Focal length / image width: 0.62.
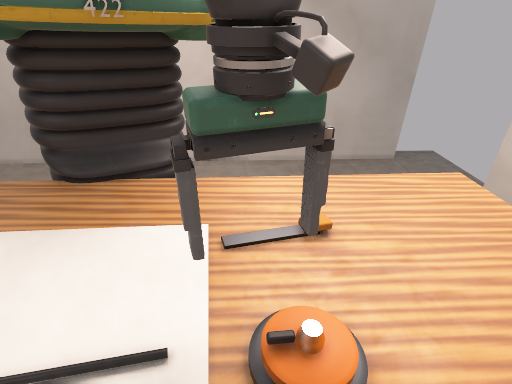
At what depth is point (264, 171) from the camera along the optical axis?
8.401ft

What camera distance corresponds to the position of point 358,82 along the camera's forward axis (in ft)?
8.30

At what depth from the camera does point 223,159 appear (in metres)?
2.70

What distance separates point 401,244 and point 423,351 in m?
0.19

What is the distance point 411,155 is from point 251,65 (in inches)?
123.11

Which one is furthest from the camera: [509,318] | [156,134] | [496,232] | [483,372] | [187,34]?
[156,134]

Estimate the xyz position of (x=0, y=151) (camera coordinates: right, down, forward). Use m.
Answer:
(-1.920, -0.304, 2.439)

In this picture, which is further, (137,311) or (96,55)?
(96,55)

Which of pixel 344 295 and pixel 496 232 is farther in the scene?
pixel 496 232

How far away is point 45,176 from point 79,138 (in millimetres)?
2030

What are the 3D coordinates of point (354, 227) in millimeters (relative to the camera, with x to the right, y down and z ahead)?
(167, 60, 551)

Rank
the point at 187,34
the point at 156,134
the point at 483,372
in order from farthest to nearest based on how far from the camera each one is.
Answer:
the point at 156,134 > the point at 187,34 > the point at 483,372

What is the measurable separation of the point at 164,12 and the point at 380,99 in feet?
7.90

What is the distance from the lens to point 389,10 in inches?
90.77

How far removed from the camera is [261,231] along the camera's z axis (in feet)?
1.70

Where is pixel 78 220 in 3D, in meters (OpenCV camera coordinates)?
(-0.293, 0.047, 0.535)

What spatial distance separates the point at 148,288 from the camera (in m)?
0.41

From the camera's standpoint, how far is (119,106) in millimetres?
672

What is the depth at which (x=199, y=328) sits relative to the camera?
1.185ft

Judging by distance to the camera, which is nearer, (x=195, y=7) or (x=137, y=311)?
(x=137, y=311)

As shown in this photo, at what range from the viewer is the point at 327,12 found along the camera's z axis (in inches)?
89.02

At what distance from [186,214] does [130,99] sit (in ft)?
1.59

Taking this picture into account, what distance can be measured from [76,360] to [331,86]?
0.35 m
